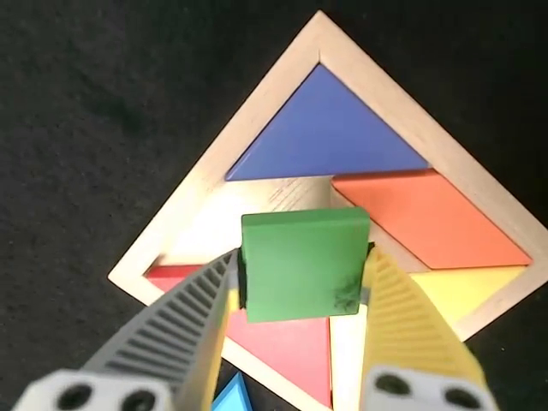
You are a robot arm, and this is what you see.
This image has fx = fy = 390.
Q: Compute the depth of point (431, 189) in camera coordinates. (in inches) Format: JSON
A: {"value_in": 5.0}
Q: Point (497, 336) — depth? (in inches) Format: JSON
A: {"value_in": 6.1}
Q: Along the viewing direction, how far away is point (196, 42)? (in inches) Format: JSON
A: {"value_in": 4.7}
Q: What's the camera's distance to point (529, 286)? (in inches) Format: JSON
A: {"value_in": 5.5}
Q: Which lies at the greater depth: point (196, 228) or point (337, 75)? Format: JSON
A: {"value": "point (196, 228)"}
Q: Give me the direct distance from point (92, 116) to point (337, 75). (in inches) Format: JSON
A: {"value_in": 3.2}
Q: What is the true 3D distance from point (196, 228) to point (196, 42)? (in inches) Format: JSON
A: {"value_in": 2.5}
